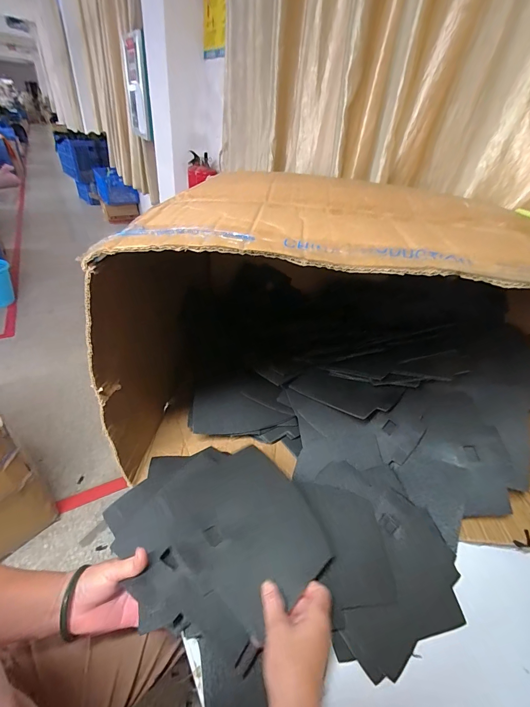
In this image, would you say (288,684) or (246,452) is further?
(246,452)

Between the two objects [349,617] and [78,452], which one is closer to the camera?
[349,617]

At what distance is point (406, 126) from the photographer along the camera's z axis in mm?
871

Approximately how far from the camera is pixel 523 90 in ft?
1.990

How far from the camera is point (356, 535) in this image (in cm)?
46.8

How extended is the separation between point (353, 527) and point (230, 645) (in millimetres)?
219

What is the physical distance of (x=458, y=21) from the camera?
2.411 feet

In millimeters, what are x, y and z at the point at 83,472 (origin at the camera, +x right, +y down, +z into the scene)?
(-753, 497, 1305)

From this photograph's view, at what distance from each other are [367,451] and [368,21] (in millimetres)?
1082

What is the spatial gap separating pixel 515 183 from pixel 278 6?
107.6 cm

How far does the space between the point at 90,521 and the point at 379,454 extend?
113.9 cm

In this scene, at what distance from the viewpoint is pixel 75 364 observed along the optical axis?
173.9cm

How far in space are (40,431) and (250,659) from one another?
1.499m

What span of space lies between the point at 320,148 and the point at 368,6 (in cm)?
37.4

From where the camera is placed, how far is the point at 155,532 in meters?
0.424

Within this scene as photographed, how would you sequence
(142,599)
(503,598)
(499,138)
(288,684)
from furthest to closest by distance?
(499,138) → (503,598) → (142,599) → (288,684)

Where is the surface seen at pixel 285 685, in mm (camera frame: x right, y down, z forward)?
(19, 297, 281)

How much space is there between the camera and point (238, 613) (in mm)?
370

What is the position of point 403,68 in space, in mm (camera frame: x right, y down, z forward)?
(336, -690, 759)

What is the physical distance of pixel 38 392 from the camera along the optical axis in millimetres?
1594

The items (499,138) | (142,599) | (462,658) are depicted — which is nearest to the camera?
(142,599)

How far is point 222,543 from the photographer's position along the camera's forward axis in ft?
1.360

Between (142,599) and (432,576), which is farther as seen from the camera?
(432,576)
